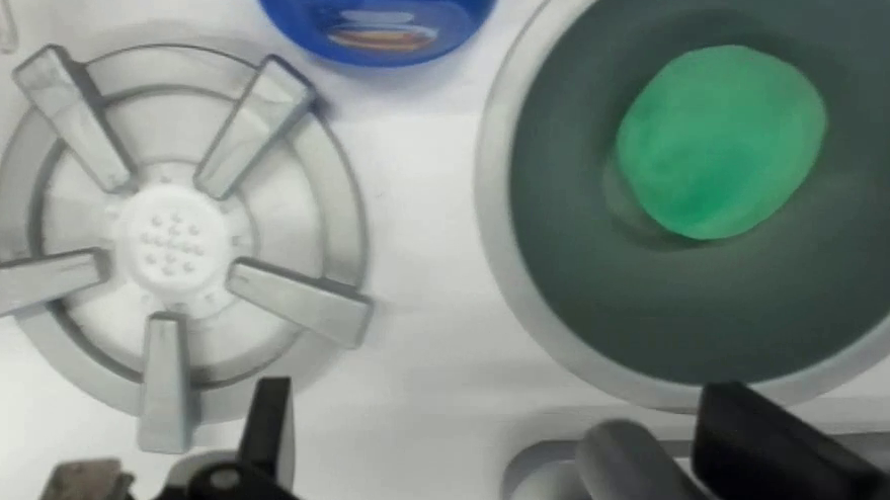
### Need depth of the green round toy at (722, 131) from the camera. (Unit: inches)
10.3 inches

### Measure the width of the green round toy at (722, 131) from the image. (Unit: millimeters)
65 millimeters

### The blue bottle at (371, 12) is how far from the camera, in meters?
0.187 meters

